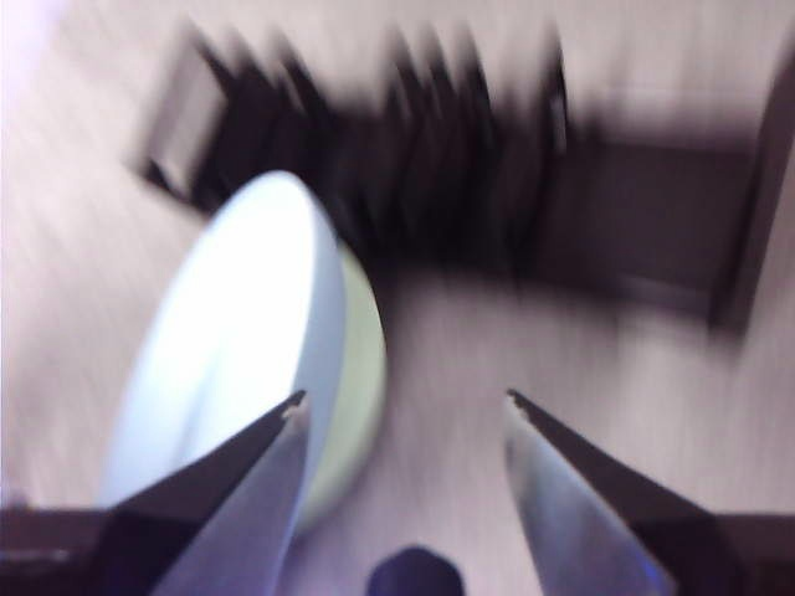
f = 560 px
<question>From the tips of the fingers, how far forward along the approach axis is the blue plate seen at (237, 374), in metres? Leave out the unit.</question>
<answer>0.133</answer>
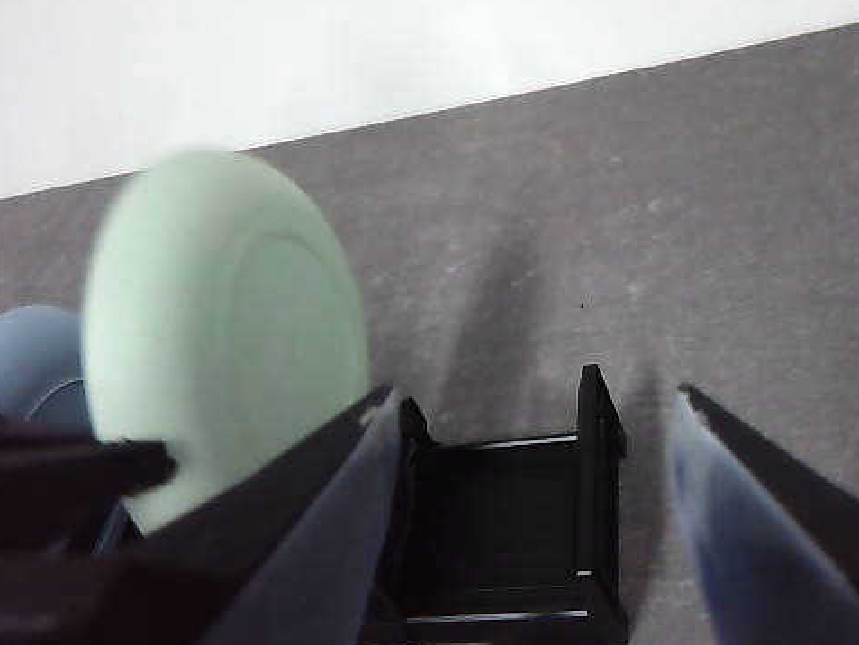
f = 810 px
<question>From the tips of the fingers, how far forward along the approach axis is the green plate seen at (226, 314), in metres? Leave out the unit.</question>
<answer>0.174</answer>
